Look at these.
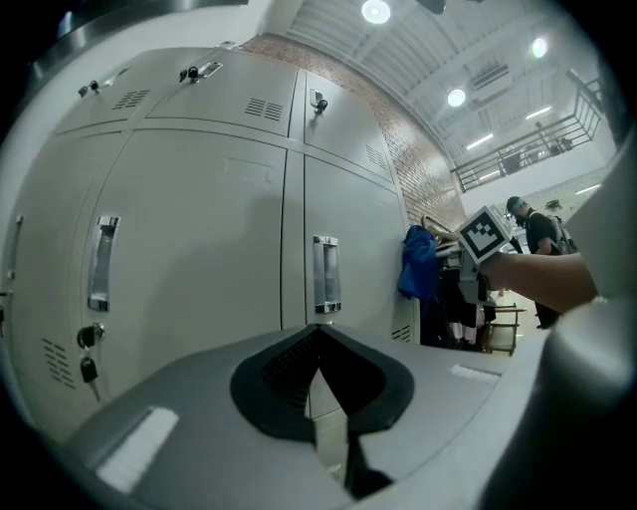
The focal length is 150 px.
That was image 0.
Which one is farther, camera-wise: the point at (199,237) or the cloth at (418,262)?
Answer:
the cloth at (418,262)
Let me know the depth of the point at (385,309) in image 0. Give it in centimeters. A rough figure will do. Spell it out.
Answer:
twenty-five centimetres
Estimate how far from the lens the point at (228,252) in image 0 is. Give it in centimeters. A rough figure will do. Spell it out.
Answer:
fifteen centimetres
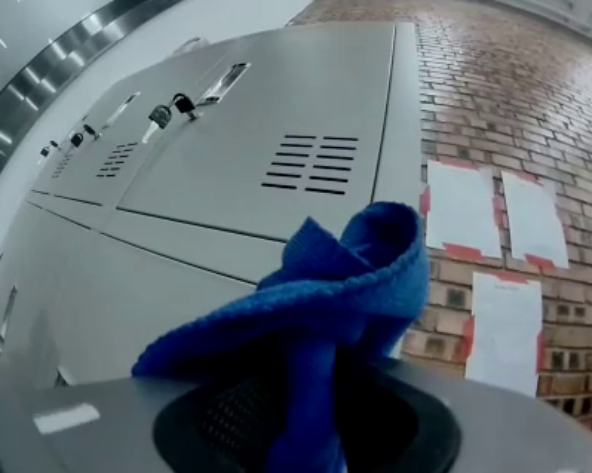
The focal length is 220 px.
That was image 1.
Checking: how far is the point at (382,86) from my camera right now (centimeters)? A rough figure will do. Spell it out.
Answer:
twenty centimetres
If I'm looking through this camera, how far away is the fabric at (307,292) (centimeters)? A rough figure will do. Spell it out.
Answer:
seven centimetres
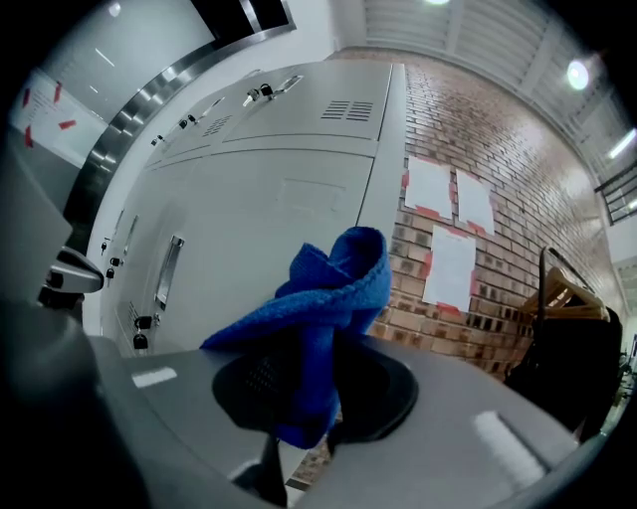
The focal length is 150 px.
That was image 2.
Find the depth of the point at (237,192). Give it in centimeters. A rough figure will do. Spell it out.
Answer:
sixteen centimetres
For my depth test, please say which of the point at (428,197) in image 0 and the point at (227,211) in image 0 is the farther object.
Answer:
the point at (428,197) in image 0
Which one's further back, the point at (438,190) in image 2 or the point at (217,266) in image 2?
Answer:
the point at (438,190) in image 2
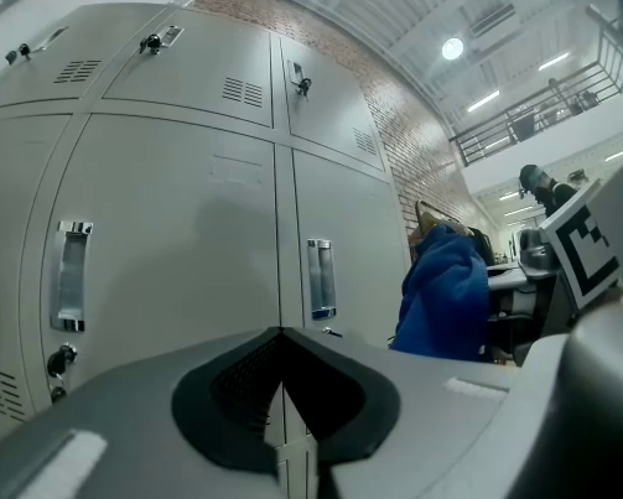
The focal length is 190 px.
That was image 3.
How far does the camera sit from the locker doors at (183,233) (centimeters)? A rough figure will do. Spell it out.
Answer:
seventeen centimetres
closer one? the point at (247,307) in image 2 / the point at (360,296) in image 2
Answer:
the point at (360,296) in image 2
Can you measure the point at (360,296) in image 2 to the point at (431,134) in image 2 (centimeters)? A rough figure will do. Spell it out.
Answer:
one hundred twelve centimetres
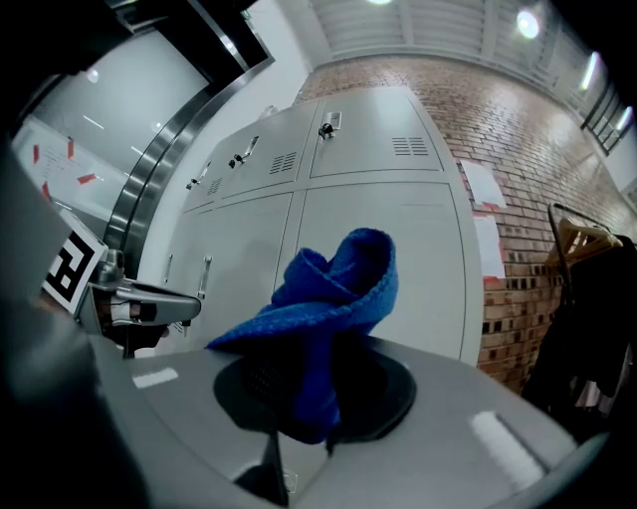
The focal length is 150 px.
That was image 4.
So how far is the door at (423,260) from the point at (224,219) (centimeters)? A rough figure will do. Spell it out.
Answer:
forty-five centimetres
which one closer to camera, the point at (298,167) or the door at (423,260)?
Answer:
the door at (423,260)
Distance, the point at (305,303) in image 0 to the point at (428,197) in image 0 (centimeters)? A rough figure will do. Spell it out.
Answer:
two hundred sixty-nine centimetres
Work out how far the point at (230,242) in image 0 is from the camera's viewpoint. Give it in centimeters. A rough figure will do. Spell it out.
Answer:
sixteen centimetres
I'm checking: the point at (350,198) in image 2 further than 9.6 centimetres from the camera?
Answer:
yes
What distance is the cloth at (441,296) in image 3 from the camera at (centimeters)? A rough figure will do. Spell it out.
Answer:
fifteen centimetres
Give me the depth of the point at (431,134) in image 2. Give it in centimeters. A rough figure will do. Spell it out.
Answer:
sixty-three centimetres
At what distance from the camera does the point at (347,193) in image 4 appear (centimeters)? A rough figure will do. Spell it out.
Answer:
twenty-six centimetres
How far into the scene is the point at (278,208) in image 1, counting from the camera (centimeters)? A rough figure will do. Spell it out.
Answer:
sixteen centimetres
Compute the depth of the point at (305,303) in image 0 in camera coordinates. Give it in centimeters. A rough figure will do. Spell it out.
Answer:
nineteen centimetres
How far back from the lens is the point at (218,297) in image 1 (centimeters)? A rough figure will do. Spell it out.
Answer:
fourteen centimetres
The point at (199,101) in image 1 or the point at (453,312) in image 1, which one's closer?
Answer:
the point at (199,101) in image 1
